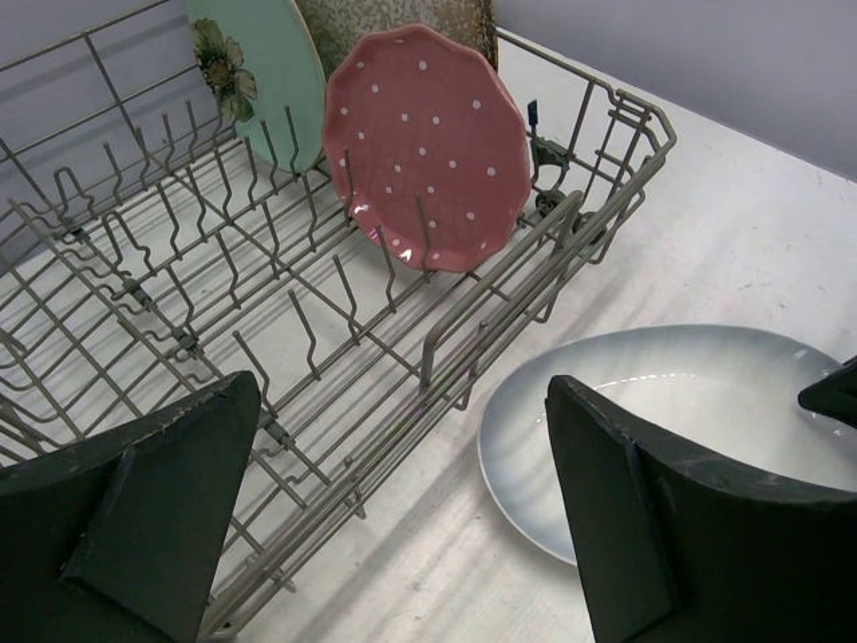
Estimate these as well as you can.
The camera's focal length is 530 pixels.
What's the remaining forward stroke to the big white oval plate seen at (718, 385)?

0.168 m

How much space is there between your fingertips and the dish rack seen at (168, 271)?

0.394 m

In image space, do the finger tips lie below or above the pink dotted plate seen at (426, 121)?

below

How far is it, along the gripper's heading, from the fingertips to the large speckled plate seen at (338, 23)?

0.422 m

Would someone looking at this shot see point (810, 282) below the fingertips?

no

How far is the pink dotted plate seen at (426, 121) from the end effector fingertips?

0.315 m

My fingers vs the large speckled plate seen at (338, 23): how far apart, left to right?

left: 0.069 m

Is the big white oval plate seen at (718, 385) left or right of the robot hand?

right

